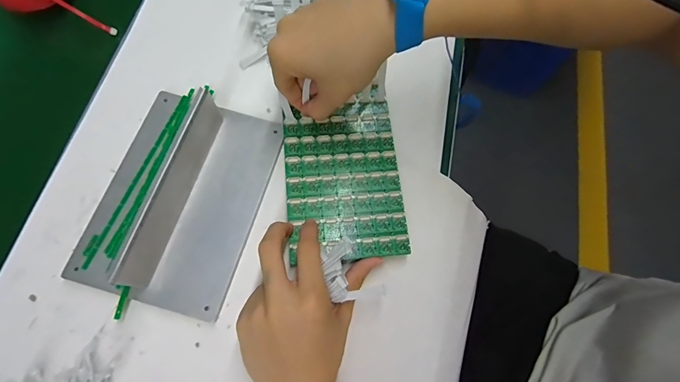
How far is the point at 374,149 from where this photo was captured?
35.4 centimetres

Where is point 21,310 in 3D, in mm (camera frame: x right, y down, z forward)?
(-269, 101, 293)

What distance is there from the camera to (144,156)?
0.339 m

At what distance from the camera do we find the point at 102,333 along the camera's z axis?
0.292 m

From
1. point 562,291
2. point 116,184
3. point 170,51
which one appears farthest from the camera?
point 562,291

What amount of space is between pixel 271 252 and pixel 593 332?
0.338 m

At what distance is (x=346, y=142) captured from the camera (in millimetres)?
353

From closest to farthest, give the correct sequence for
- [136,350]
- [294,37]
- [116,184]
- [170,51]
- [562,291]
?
[294,37] < [136,350] < [116,184] < [170,51] < [562,291]

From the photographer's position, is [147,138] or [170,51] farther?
[170,51]

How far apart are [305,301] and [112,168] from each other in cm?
24.4

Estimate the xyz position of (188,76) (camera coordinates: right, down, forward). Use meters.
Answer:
(-0.168, -0.127, 0.383)

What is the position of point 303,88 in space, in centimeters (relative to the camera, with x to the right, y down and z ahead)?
(-3.4, -9.7, 32.6)

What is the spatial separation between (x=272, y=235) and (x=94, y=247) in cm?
16.6

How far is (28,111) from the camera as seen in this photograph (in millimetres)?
851

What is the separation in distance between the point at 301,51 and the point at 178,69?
20.0 cm

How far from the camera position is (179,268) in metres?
0.305

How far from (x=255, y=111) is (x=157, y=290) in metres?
0.201

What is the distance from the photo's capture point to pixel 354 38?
24.7cm

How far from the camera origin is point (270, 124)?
0.364 m

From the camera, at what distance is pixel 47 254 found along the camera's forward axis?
0.309 meters

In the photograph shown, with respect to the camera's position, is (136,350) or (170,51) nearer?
(136,350)

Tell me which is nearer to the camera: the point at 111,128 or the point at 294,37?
the point at 294,37

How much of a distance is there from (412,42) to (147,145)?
26.7 centimetres
